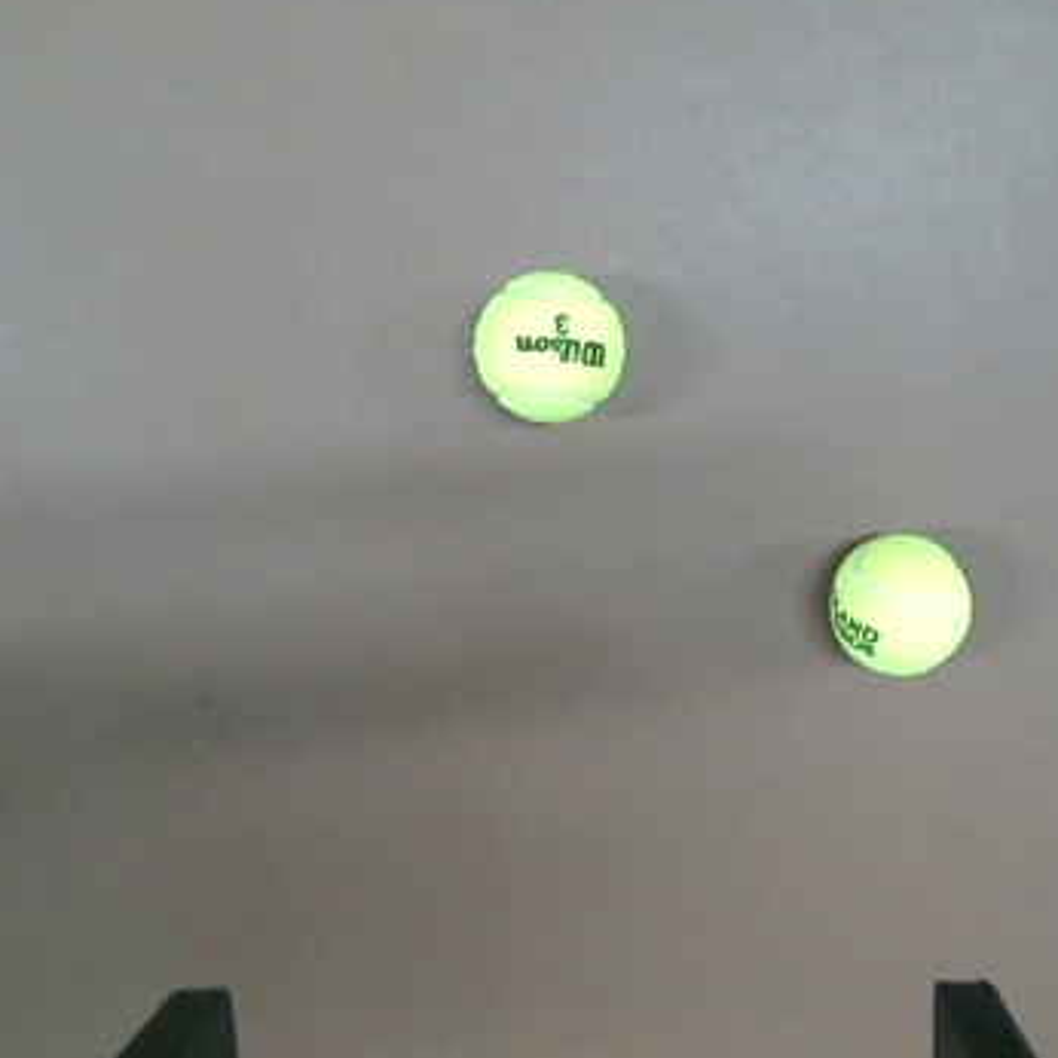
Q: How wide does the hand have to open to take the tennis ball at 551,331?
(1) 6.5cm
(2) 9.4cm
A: 1
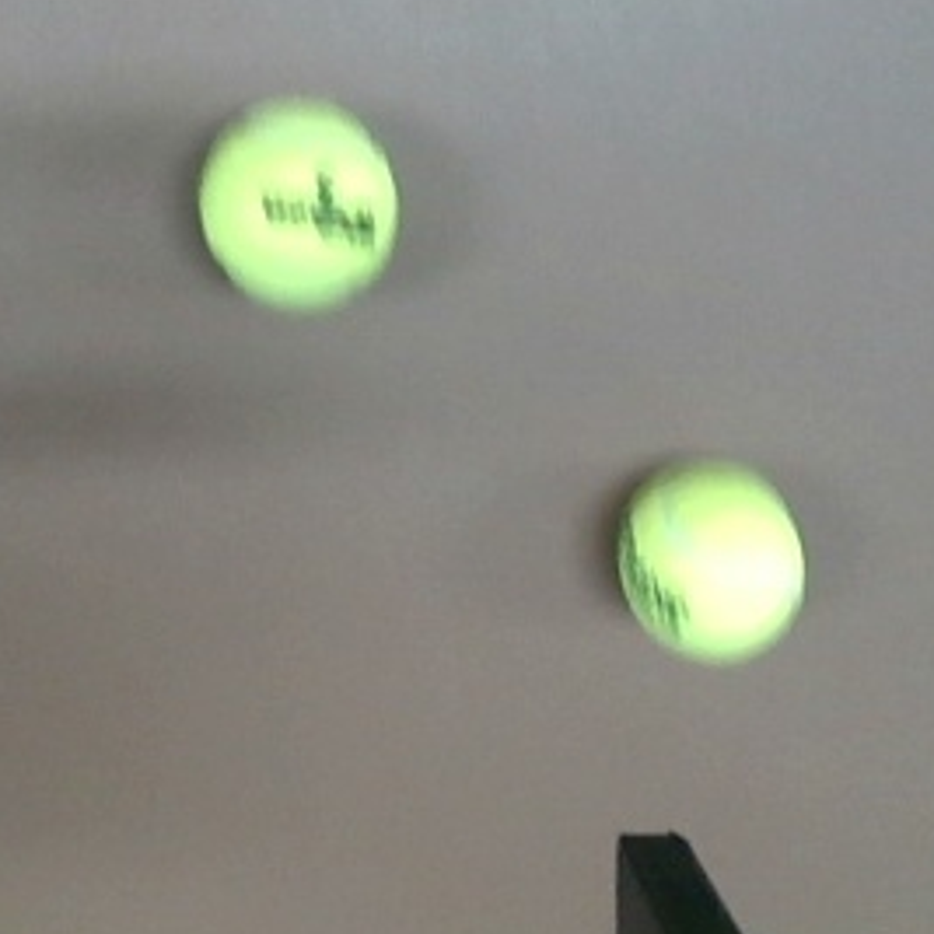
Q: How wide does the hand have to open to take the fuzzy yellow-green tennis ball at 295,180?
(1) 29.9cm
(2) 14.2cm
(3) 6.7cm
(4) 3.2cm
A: 3
